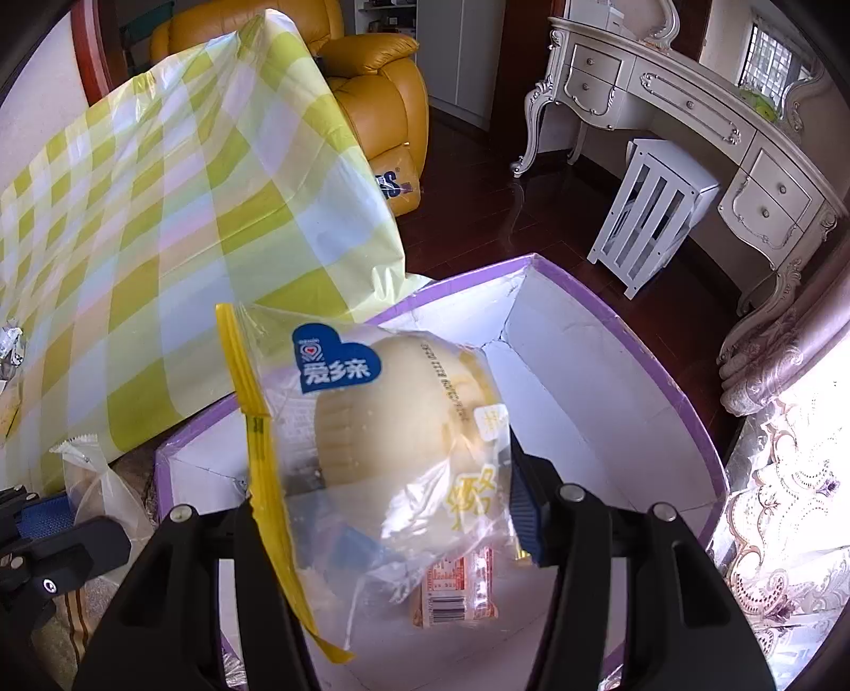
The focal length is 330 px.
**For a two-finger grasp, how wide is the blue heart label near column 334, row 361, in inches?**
Roughly 0.8 inches.

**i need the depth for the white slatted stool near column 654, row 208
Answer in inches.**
I'd estimate 27.8 inches.

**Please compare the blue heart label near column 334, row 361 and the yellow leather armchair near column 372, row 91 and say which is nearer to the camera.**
The blue heart label, I think.

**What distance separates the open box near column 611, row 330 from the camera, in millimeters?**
The camera is 206 millimeters from the open box near column 611, row 330.

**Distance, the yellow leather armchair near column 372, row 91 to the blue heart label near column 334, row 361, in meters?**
It comes to 1.016 meters.

